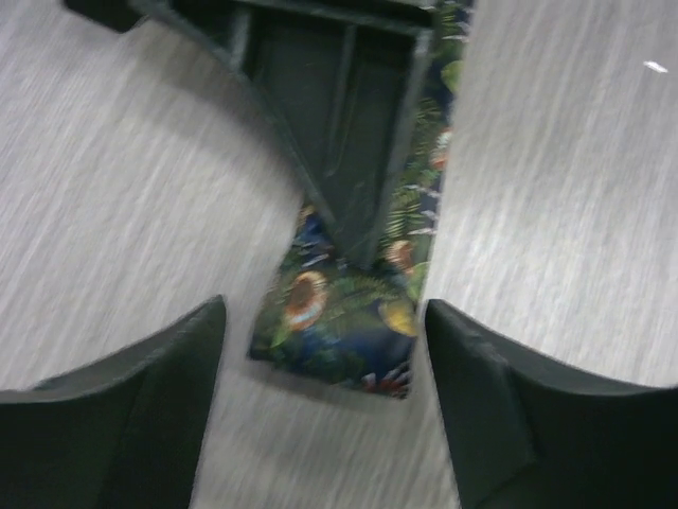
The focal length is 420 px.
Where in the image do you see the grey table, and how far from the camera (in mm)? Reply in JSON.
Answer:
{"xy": [551, 191], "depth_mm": 175}

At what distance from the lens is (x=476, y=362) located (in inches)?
3.97

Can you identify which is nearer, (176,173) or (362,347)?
(362,347)

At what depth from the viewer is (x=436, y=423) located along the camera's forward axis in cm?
15.7

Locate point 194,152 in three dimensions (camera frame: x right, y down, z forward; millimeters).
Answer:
(-64, -46, 182)

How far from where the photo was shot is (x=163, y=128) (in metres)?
0.185

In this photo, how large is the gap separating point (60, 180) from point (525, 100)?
0.209 metres

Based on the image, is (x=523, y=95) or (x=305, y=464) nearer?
(x=305, y=464)

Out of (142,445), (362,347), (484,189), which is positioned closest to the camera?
(142,445)

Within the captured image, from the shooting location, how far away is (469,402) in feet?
0.347

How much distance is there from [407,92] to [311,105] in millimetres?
34

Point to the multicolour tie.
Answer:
(355, 318)

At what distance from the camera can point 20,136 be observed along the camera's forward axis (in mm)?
186

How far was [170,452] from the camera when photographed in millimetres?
96

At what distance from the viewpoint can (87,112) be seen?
0.616 feet

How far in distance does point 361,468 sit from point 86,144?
180 millimetres

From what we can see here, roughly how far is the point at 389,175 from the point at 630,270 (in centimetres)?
11.1

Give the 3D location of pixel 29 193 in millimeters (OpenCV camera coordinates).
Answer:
(-137, -28, 181)

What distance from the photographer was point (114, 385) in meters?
0.075
